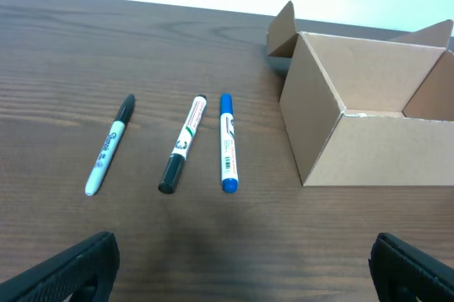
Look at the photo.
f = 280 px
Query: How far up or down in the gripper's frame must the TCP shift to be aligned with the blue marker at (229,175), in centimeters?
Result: down 6.3
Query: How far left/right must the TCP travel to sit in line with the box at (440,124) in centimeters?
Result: right 16.1
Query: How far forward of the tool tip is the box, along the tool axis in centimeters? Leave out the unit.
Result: 13.7
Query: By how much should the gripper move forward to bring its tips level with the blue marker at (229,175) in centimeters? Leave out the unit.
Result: 15.1
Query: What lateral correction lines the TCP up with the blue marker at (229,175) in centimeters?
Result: left 1.1
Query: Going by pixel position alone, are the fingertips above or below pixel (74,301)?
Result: above
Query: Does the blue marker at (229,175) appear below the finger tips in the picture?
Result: no
